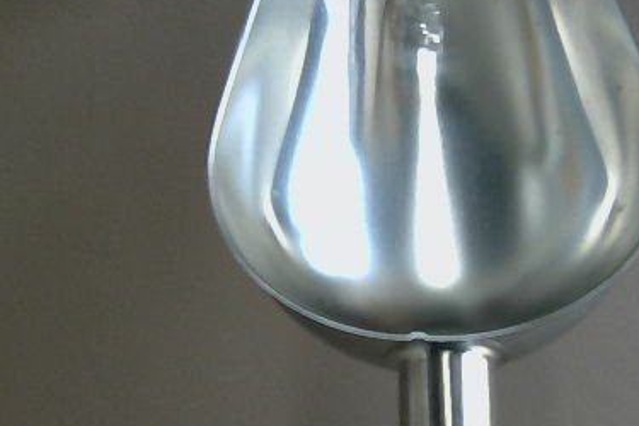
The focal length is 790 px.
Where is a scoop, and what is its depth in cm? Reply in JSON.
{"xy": [440, 159], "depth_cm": 12.3}
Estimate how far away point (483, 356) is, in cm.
11.1
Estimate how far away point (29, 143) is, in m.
0.306
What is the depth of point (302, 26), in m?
0.132
